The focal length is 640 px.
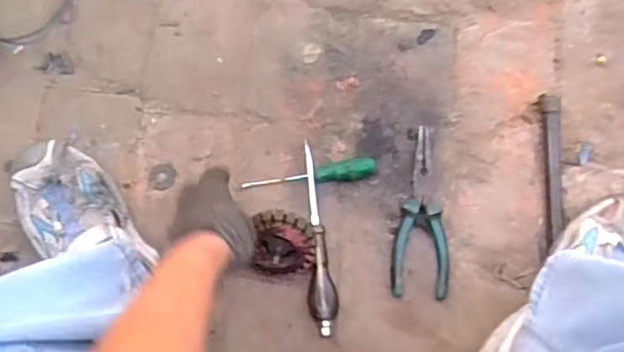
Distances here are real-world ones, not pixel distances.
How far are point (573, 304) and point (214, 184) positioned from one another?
32.3 centimetres

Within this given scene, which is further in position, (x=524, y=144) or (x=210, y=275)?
(x=524, y=144)

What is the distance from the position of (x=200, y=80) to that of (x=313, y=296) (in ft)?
0.914

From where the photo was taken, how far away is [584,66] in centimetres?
76.1

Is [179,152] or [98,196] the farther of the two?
[179,152]

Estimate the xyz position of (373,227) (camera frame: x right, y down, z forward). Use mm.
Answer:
(69, 58, 718)

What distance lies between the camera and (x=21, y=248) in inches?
28.17

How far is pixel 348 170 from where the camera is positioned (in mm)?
707

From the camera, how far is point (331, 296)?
68.7 centimetres

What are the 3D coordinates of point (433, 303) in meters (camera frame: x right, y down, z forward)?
(0.132, 0.138, 0.697)

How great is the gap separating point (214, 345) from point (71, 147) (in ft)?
0.882

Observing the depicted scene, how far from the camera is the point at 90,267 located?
554 millimetres

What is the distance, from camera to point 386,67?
2.474 ft

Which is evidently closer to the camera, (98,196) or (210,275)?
(210,275)

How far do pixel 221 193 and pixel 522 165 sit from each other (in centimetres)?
36.6

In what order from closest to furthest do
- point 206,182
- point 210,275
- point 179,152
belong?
point 210,275, point 206,182, point 179,152

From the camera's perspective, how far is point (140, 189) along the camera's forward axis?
0.729 m

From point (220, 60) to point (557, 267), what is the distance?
0.427 meters

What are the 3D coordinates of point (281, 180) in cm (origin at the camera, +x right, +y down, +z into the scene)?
(-3.4, 0.5, 71.8)

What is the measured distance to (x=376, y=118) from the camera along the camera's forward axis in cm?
74.2

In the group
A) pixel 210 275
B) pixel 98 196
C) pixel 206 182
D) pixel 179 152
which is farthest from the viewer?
pixel 179 152

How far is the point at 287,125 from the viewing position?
28.74 inches

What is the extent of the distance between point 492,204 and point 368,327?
0.644 ft
